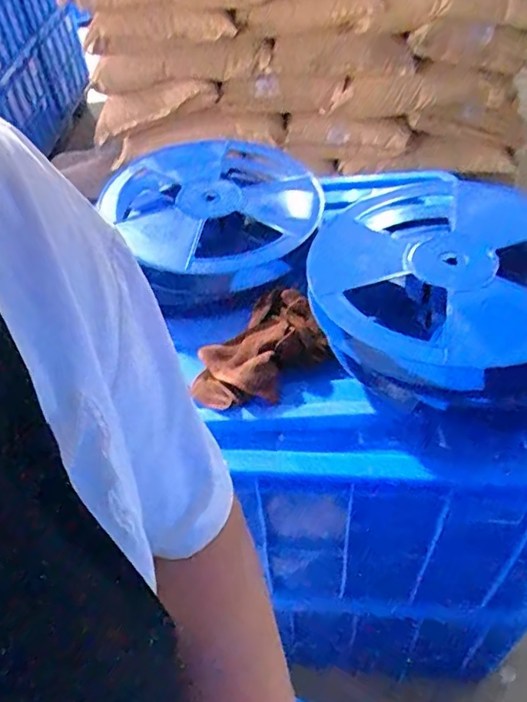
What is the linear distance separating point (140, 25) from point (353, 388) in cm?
173.0

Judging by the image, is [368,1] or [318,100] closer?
[368,1]

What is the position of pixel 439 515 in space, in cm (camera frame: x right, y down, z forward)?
(20.4, 19.1, 65.6)

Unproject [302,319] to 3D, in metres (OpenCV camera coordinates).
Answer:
(0.049, -0.039, 0.711)

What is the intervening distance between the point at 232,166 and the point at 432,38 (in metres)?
1.516

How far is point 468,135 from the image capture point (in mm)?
2075

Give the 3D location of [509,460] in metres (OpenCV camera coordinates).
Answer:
(0.255, 0.114, 0.586)

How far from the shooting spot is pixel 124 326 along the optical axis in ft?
0.846

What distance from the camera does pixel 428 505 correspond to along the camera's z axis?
64.6 centimetres

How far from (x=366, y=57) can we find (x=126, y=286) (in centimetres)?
194.5

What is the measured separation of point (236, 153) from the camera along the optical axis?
90.9 cm

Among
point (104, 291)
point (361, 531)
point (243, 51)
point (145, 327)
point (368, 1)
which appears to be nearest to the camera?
point (104, 291)

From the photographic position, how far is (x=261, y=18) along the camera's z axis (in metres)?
1.770

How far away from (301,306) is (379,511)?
0.265 metres

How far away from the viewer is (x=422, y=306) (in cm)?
65.3

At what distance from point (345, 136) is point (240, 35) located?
55.3 centimetres

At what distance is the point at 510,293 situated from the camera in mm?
632

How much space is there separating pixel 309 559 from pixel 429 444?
0.273 m

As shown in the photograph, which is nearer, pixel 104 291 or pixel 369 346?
pixel 104 291

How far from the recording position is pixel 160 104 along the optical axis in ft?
6.593

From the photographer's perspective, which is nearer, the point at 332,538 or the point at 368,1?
the point at 332,538

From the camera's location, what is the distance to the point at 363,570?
2.495ft

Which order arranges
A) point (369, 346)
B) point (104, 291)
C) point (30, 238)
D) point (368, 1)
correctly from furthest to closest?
point (368, 1) > point (369, 346) > point (104, 291) > point (30, 238)
